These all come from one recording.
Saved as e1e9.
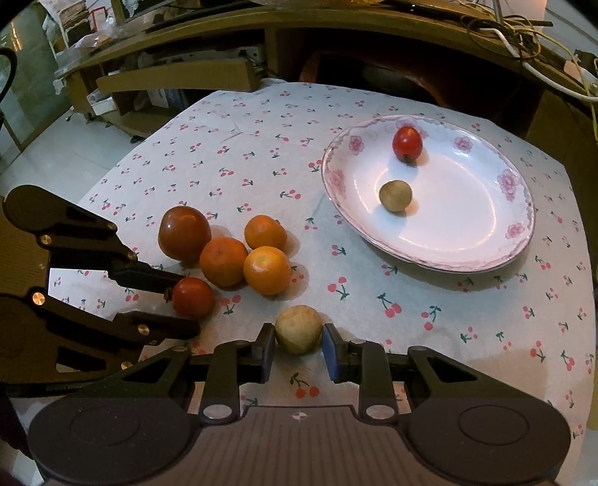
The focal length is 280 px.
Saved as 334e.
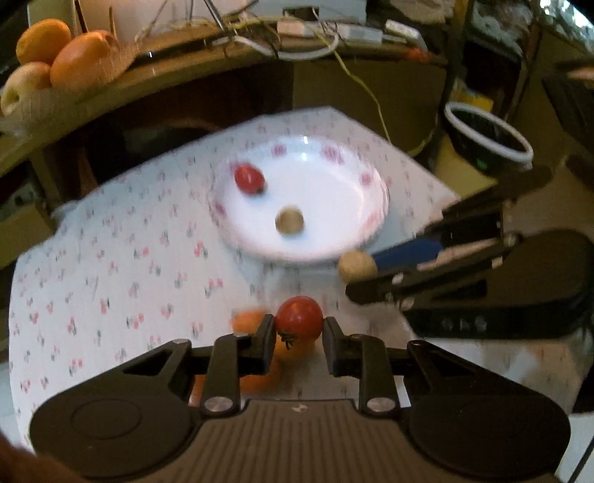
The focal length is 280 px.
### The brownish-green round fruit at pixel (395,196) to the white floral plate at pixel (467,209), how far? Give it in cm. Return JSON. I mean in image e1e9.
{"answer_cm": 7}

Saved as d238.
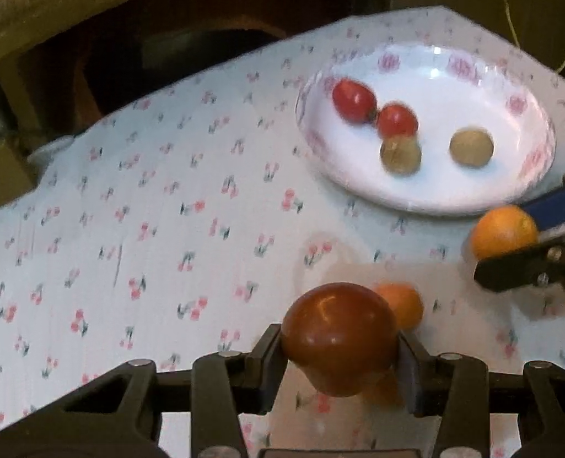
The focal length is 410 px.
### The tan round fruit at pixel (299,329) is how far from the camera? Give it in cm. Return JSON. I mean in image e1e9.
{"answer_cm": 14}

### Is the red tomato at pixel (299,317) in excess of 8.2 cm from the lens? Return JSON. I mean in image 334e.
{"answer": true}

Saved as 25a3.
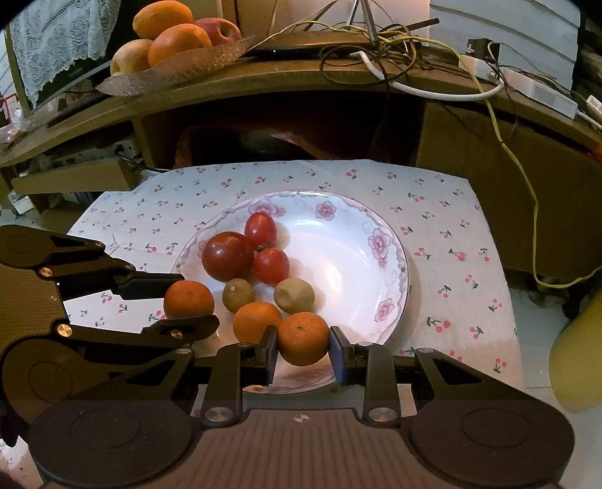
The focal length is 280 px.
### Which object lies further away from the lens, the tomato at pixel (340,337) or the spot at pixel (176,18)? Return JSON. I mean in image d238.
{"answer": "spot at pixel (176,18)"}

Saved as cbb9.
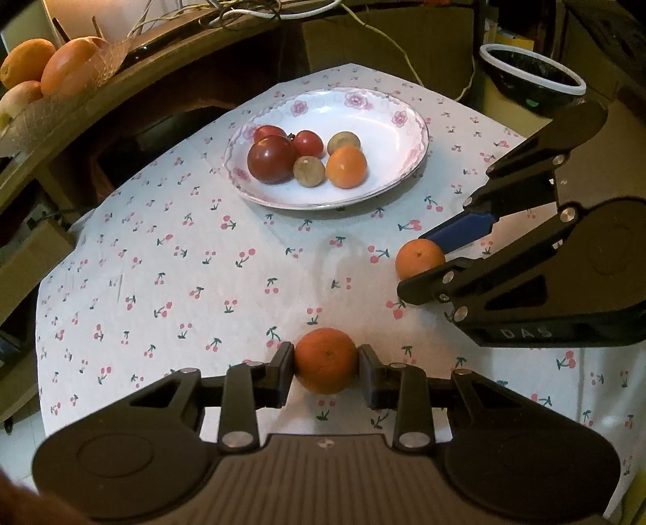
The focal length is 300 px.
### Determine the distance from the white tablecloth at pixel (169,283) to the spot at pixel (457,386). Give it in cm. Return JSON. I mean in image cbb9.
{"answer_cm": 22}

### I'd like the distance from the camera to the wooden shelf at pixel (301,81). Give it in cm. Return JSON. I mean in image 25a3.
{"answer_cm": 25}

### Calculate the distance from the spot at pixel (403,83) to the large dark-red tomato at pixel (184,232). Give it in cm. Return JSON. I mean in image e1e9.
{"answer_cm": 38}

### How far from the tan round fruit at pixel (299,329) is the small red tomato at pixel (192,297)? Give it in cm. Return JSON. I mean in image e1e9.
{"answer_cm": 7}

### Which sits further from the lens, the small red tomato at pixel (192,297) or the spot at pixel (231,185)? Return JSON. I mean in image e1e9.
{"answer": "spot at pixel (231,185)"}

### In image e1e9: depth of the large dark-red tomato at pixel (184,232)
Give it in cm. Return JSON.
{"answer_cm": 18}

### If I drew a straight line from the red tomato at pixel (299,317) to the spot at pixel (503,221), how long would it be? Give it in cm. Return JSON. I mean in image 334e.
{"answer_cm": 12}

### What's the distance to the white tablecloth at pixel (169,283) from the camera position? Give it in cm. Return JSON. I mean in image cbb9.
{"answer_cm": 22}

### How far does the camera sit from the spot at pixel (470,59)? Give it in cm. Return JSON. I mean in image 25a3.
{"answer_cm": 30}

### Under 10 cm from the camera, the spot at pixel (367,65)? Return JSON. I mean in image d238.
{"answer": false}

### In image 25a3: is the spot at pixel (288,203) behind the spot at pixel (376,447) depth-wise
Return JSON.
{"answer": true}

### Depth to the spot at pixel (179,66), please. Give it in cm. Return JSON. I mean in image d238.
{"answer_cm": 43}

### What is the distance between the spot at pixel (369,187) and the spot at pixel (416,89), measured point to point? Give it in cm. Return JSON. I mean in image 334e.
{"answer_cm": 42}

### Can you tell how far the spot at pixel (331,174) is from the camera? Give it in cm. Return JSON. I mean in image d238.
{"answer_cm": 23}

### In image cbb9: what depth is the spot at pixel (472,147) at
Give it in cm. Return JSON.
{"answer_cm": 25}

